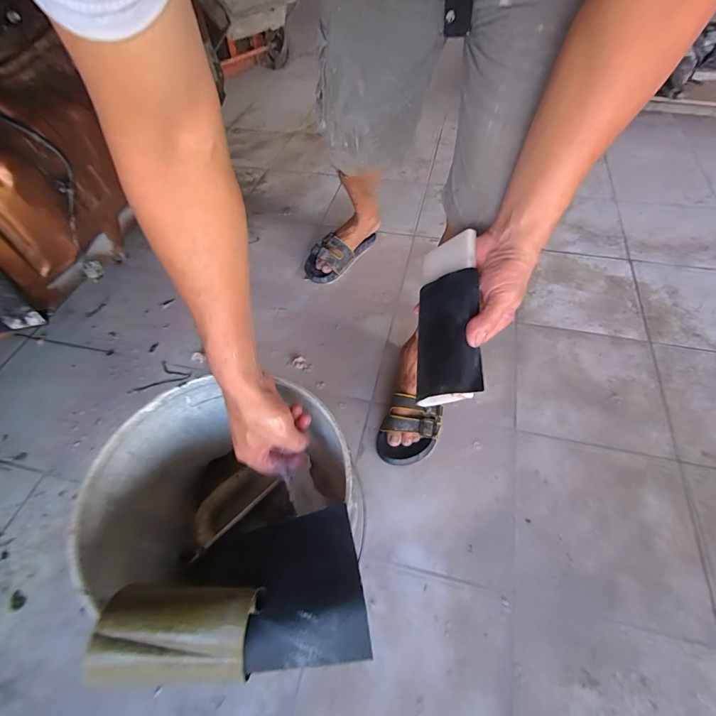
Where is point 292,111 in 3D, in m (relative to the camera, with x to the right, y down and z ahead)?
(-0.341, -1.278, 2.067)

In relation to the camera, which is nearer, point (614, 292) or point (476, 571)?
point (476, 571)

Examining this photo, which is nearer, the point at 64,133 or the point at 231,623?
the point at 231,623

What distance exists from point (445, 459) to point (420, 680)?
13.30 inches

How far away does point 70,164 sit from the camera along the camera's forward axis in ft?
1.869

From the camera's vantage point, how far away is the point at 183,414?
549 mm

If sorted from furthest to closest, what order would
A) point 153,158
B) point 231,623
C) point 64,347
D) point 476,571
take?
1. point 64,347
2. point 476,571
3. point 231,623
4. point 153,158

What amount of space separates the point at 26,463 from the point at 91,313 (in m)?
0.397

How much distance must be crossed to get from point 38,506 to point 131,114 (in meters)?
0.794

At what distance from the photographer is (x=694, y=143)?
140.9 cm

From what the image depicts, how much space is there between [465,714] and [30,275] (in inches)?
34.63

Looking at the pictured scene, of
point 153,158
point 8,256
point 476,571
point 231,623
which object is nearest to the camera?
point 153,158

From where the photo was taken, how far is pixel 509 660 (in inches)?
23.02

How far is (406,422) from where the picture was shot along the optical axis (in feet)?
2.519

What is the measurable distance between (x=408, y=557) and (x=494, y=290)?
49.1 cm

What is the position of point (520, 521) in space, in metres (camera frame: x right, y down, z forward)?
(0.282, 0.284, 0.693)

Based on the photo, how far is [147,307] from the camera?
105.2 cm

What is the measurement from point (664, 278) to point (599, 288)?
169 mm

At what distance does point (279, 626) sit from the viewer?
1.157 ft

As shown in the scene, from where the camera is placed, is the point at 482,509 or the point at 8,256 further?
the point at 482,509

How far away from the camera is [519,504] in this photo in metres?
0.707

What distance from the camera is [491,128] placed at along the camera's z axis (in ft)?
1.426

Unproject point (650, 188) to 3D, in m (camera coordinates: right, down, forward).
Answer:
(0.949, -0.550, 1.292)
